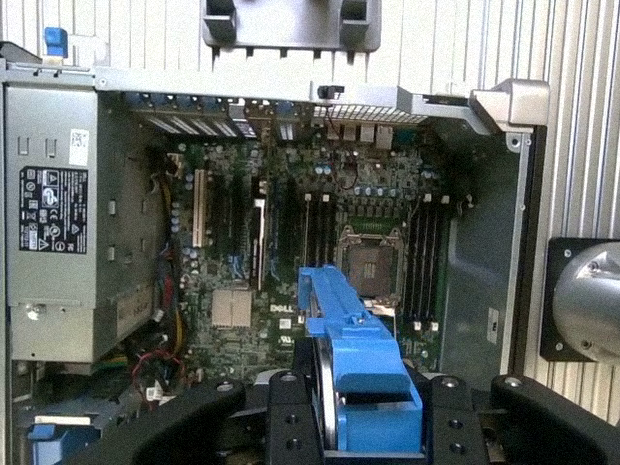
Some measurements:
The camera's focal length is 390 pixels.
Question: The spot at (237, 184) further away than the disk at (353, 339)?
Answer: Yes.

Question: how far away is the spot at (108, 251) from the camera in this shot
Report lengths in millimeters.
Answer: The camera depth at the spot at (108, 251) is 311 millimetres.

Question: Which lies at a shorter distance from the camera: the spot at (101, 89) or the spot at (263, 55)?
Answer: Of the spot at (101, 89) and the spot at (263, 55), the shallower in depth is the spot at (101, 89).

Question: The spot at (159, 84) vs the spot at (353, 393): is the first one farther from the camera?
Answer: Yes.

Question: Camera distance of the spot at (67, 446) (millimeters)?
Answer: The camera is separated from the spot at (67, 446) by 317 millimetres.

